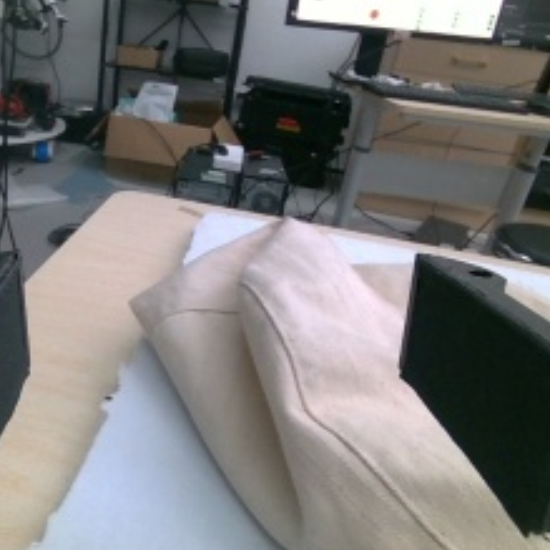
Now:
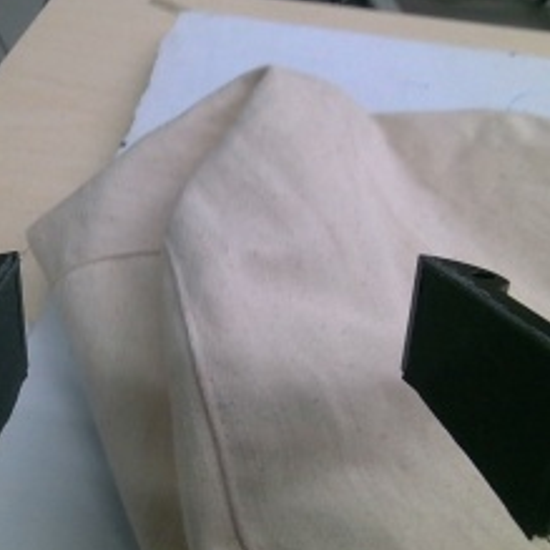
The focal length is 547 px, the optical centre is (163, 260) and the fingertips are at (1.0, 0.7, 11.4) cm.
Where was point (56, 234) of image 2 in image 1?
[154, 299]
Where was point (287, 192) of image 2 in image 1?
[309, 267]
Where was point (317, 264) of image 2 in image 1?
[331, 302]
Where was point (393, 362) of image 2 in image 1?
[390, 363]
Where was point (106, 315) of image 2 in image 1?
[195, 337]
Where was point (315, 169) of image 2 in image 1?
[323, 260]
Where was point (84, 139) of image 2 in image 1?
[141, 280]
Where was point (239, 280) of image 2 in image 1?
[290, 295]
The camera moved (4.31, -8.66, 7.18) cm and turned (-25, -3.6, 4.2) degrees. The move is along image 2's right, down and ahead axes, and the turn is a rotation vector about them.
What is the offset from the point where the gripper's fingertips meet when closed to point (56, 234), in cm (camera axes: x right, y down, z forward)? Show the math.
In image 1: (154, 299)
Lens distortion: small
Without the rotation = (154, 299) rotated by (25, 3.6, -4.2) degrees = (183, 50)
Parallax in y = 50 - 234 = -184 px
Pixels from centre = 50 - 260 = -210 px
Depth = (focal length * move down - pixels from centre * move ahead) / parallax = (547 * (-8.66) - (-210) * 7.18) / (-184) = (-4737.02 - (-1507.8)) / (-184) = -3229.22 / (-184) = 17.6 cm
Right of the camera = (x - centre x) * depth / focal length = (56 - 163) * 17.6 / 547 = -3.4 cm
Down from the camera = (y - centre y) * depth / focal length = (234 - 260) * 17.6 / 547 = -0.8 cm
From the fingertips = (right, down, depth) - fingertips = (-3.4, -0.8, 17.6) - (1.0, 0.7, 11.4) = (-4.4, -1.5, 6.2) cm
Between the fingers? no
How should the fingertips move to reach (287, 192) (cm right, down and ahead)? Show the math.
In image 1: (309, 267)
Lens distortion: small
Without the rotation = (309, 267) rotated by (25, 3.6, -4.2) degrees = (355, -3)
Parallax in y = -3 - 192 = -195 px
Pixels from centre = -3 - 260 = -263 px
Depth = (focal length * move down - pixels from centre * move ahead) / parallax = (547 * (-8.66) - (-263) * 7.18) / (-195) = (-4737.02 - (-1888.34)) / (-195) = -2848.68 / (-195) = 14.6 cm
Right of the camera = (x - centre x) * depth / focal length = (287 - 163) * 14.6 / 547 = 3.3 cm
Down from the camera = (y - centre y) * depth / focal length = (192 - 260) * 14.6 / 547 = -1.8 cm
From the fingertips = (right, down, depth) - fingertips = (3.3, -1.8, 14.6) - (1.0, 0.7, 11.4) = (2.3, -2.5, 3.2) cm
Between the fingers? no
